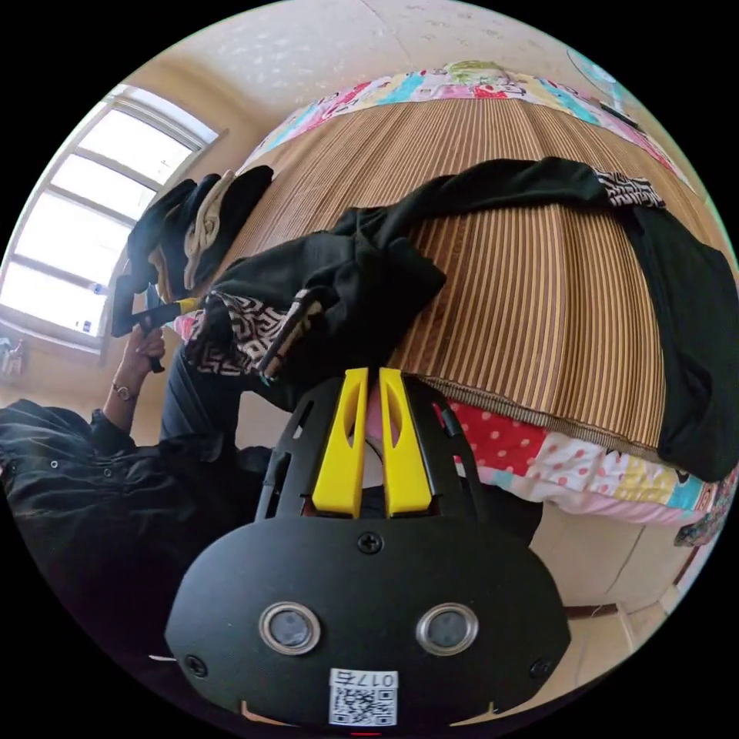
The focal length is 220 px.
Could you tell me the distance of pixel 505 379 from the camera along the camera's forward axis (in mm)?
156

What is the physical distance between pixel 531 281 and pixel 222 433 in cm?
61.7

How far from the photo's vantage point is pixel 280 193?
0.37 meters

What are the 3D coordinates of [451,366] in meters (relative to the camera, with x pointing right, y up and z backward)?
(0.069, 0.009, -0.177)

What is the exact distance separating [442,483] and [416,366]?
135 millimetres

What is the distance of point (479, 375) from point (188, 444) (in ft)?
1.79

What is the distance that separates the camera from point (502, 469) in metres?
0.16

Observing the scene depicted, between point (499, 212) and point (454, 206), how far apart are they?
5.2 centimetres

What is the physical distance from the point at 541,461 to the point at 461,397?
0.305 ft

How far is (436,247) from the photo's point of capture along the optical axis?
0.652 ft

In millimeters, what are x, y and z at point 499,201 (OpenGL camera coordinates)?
(144, 197, -167)

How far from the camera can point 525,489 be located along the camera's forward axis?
0.15 metres

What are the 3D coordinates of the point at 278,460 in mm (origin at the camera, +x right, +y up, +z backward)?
(-33, -30, -70)

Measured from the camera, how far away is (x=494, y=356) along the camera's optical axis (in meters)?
0.16

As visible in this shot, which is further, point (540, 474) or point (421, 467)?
point (540, 474)

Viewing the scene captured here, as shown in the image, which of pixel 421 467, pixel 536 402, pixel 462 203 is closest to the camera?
pixel 421 467

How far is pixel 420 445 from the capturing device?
0.08 m

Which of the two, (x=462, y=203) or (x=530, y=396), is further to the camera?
(x=462, y=203)

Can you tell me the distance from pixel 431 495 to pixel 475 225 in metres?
0.26

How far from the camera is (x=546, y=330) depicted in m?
0.14

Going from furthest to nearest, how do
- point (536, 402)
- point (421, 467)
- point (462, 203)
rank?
point (462, 203) > point (536, 402) > point (421, 467)

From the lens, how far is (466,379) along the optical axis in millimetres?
170

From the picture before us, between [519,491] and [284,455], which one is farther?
[519,491]
